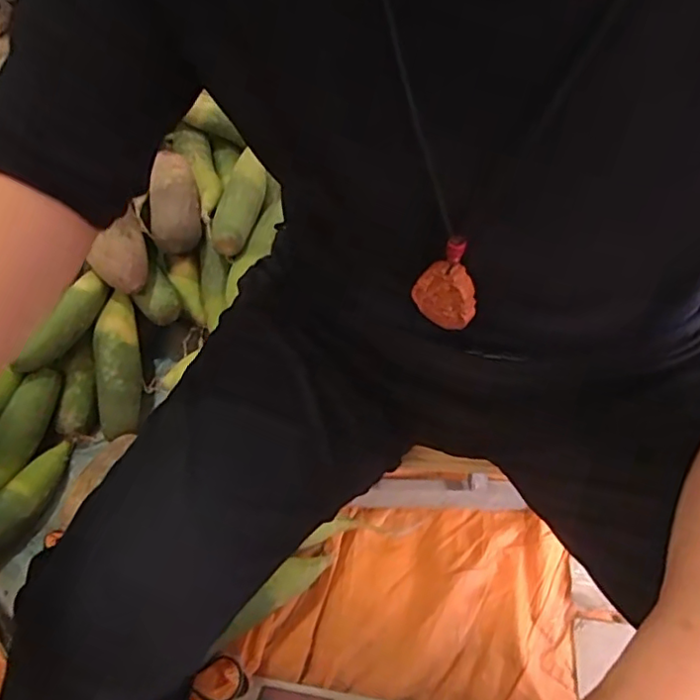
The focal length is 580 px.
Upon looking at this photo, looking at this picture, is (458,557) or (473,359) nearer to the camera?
(473,359)

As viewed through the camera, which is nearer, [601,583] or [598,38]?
[598,38]

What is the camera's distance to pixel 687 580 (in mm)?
270

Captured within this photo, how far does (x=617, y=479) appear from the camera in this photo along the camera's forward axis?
397 millimetres

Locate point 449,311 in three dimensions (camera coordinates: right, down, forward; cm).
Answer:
(5.2, -2.0, 31.1)

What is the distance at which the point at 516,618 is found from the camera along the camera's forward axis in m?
0.640

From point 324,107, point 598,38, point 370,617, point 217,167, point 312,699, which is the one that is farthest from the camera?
point 217,167

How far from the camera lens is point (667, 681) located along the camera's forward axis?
0.795 feet

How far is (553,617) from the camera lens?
64.9 centimetres

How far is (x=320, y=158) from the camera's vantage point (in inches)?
11.69

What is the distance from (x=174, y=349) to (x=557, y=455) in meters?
0.598

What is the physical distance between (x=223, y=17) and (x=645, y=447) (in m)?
0.354

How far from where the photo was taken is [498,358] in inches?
14.41

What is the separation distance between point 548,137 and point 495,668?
58.4 centimetres

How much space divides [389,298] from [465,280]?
74 mm

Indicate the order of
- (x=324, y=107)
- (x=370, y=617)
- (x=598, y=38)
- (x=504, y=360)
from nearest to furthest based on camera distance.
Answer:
(x=598, y=38) → (x=324, y=107) → (x=504, y=360) → (x=370, y=617)

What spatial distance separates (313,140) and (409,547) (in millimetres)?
544

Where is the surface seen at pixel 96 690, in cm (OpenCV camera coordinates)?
(-13.6, 18.2, 30.0)

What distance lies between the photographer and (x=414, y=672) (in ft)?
2.020

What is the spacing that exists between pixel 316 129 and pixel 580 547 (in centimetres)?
32.8

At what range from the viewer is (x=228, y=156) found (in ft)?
2.997

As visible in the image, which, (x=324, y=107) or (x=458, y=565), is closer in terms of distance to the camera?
(x=324, y=107)

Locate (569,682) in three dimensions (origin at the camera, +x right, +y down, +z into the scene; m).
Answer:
(0.231, 0.351, 0.614)
